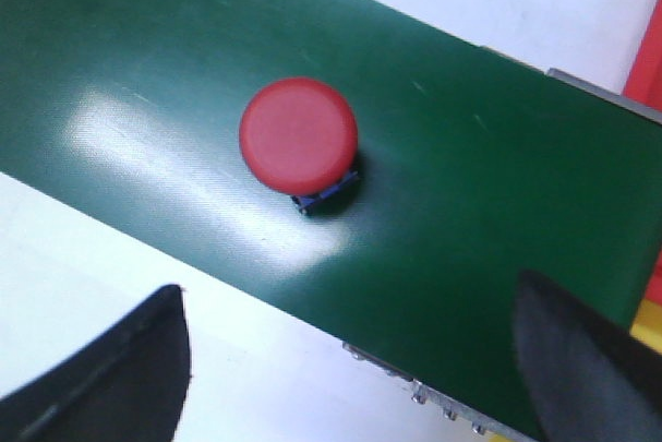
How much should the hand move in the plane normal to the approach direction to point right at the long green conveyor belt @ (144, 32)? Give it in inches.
3.8 in to the left, then 1.7 in up
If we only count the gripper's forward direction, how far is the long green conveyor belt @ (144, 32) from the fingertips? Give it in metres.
around 0.166 m
